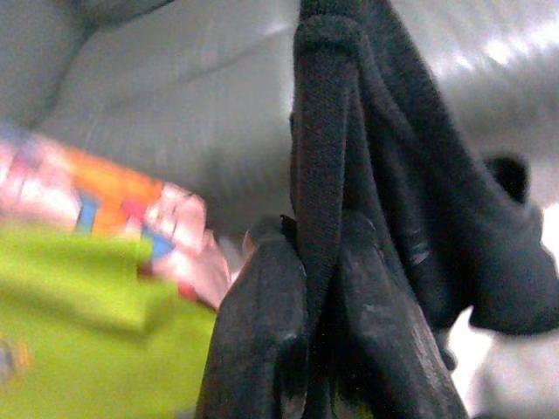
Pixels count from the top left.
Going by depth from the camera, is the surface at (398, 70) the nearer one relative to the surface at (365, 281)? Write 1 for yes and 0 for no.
0
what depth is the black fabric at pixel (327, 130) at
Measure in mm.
Somewhere near 66 mm.
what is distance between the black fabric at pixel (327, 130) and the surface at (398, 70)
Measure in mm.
Roughly 31 mm.
